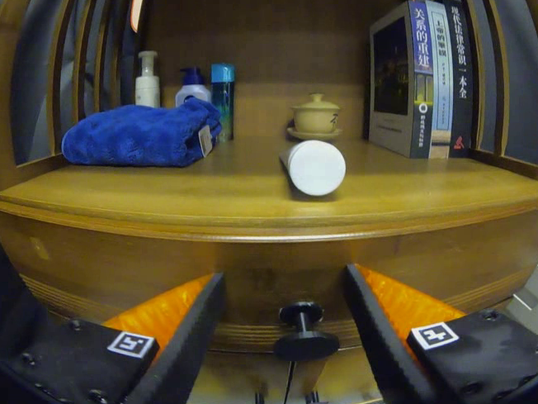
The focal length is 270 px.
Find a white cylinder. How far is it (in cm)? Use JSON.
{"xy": [315, 167], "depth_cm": 18.2}
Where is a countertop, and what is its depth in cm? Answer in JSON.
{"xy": [239, 193], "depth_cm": 20.0}
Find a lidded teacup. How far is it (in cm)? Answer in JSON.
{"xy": [315, 115], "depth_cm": 43.3}
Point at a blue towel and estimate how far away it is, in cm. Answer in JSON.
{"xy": [140, 135], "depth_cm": 27.3}
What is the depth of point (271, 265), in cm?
15.0
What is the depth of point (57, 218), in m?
0.145
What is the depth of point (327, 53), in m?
0.513
